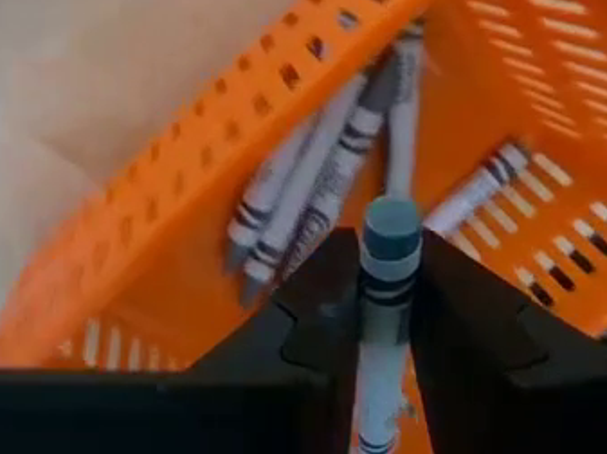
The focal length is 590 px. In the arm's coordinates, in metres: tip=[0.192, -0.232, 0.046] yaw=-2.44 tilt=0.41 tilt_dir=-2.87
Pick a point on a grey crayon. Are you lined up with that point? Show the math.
Grey crayon: pixel (368, 118)
Going straight down, the gripper lands at: (303, 143)
Gap right in the picture ~ 0.017 m
Gap up in the picture ~ 0.005 m
Picture right, in the arm's axes = (cos(yaw), sin(yaw)) = (cos(-2.44), sin(-2.44)) = (-0.764, -0.645)
Picture up, in the arm's axes = (-sin(yaw), cos(yaw)) = (0.645, -0.764)
Move = gap right * picture right + gap up * picture up = 0.017 * (-0.764, -0.645) + 0.005 * (0.645, -0.764) = (-0.010, -0.015) m
Goal = tip + move = (0.192, -0.232) + (-0.010, -0.015) = (0.182, -0.247) m
Length of the move = sqrt((-0.010)**2 + (-0.015)**2) = 0.018 m
Lined up (within 0.02 m)? 0.018 < 0.02, so yes
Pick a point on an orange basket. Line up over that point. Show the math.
Orange basket: pixel (552, 76)
Going straight down, the gripper lands at: (303, 143)
Gap right in the picture ~ 0.058 m
Gap up in the picture ~ 0.016 m
Picture right, in the arm's axes = (cos(yaw), sin(yaw)) = (cos(-2.44), sin(-2.44)) = (-0.764, -0.645)
Picture up, in the arm's axes = (-sin(yaw), cos(yaw)) = (0.645, -0.764)
Move = gap right * picture right + gap up * picture up = 0.058 * (-0.764, -0.645) + 0.016 * (0.645, -0.764) = (-0.034, -0.050) m
Goal = tip + move = (0.192, -0.232) + (-0.034, -0.050) = (0.158, -0.282) m
Length of the move = sqrt((-0.034)**2 + (-0.050)**2) = 0.060 m
Lined up already (within 0.02 m)? 0.060 >= 0.02, so no
